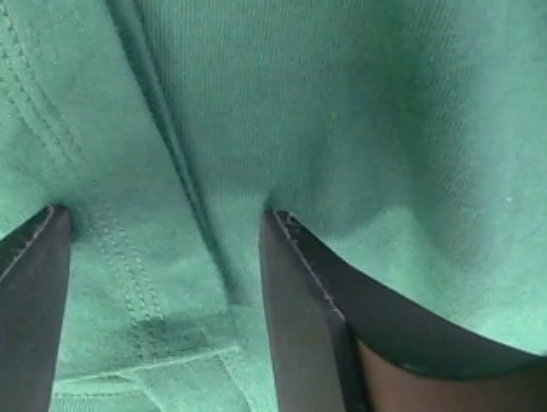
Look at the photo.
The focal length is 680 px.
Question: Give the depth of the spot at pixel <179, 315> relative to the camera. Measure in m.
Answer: Around 0.172m.

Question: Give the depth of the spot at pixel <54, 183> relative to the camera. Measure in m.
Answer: Around 0.139m.

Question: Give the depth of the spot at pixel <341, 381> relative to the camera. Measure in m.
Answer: Around 0.079m.

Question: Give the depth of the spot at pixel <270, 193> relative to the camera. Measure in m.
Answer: Around 0.153m.

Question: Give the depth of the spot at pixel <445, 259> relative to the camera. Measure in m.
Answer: Around 0.170m.

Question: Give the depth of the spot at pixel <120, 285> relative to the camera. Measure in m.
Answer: Around 0.163m.

